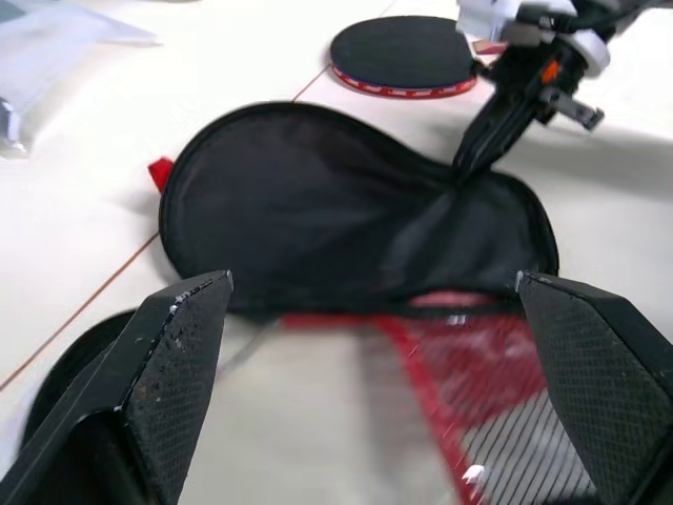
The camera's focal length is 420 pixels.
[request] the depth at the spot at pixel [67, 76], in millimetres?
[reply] roughly 415 mm
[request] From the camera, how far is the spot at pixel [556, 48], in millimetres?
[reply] roughly 253 mm
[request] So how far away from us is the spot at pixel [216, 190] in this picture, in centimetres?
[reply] roughly 29.2 cm
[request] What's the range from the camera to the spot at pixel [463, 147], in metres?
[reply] roughly 0.302 m
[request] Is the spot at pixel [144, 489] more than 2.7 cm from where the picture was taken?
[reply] yes
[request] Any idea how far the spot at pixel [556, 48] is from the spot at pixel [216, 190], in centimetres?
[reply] roughly 23.8 cm
